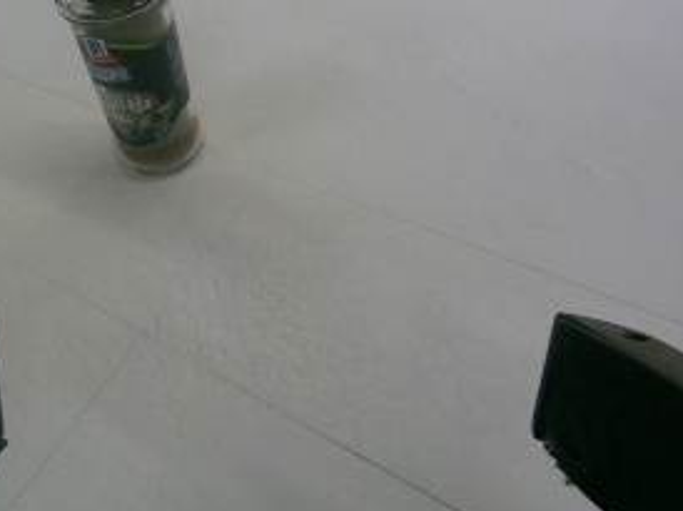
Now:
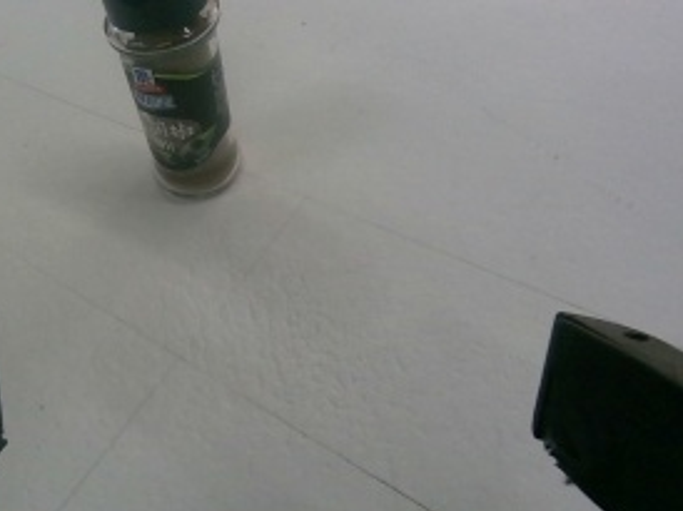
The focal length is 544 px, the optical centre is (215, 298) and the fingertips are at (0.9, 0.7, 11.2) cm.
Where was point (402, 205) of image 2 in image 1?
[365, 176]
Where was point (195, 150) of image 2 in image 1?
[154, 124]
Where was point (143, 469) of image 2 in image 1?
[107, 447]
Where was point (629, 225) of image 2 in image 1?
[588, 190]
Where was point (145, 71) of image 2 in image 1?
[98, 41]
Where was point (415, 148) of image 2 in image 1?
[377, 119]
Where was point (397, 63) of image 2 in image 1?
[358, 35]
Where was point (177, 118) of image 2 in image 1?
[133, 91]
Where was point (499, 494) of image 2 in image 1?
[462, 456]
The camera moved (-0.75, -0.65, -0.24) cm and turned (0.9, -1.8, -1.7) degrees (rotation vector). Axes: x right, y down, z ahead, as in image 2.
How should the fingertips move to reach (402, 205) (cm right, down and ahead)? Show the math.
Match in image 1: (365, 176)
Lens distortion: small
Without the rotation = (365, 176) rotated by (-0.9, 1.8, 1.7) degrees = (386, 189)
Disparity in x = 386 - 402 = -16 px
Pixels from centre = 386 - 215 = 171 px
Depth = (focal length * move right - pixels from centre * move ahead) / disparity = (544 * (-0.75) - 171 * (-0.24)) / (-16) = (-408 - (-41.04)) / (-16) = -366.96 / (-16) = 22.9 cm
Right of the camera = (x - centre x) * depth / focal length = (402 - 215) * 22.9 / 544 = 7.9 cm
Down from the camera = (y - centre y) * depth / focal length = (205 - 298) * 22.9 / 544 = -3.9 cm
Offset = (right, down, depth) - fingertips = (7.9, -3.9, 22.9) - (0.9, 0.7, 11.2) = (7.0, -4.6, 11.7) cm
If I closed now, would that point be between the fingertips? no
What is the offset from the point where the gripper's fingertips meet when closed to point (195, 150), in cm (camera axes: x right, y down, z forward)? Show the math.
Match in image 1: (154, 124)
Lens distortion: small
Without the rotation = (154, 124) rotated by (-0.9, 1.8, 1.7) degrees = (177, 132)
Disparity in x = 177 - 195 = -18 px
Pixels from centre = 177 - 215 = -38 px
Depth = (focal length * move right - pixels from centre * move ahead) / disparity = (544 * (-0.75) - (-38) * (-0.24)) / (-18) = (-408 - 9.12) / (-18) = -417.12 / (-18) = 23.2 cm
Right of the camera = (x - centre x) * depth / focal length = (195 - 215) * 23.2 / 544 = -0.9 cm
Down from the camera = (y - centre y) * depth / focal length = (150 - 298) * 23.2 / 544 = -6.3 cm
Offset = (right, down, depth) - fingertips = (-0.9, -6.3, 23.2) - (0.9, 0.7, 11.2) = (-1.8, -7.0, 12.0) cm
If I closed now, would that point be between the fingertips? no
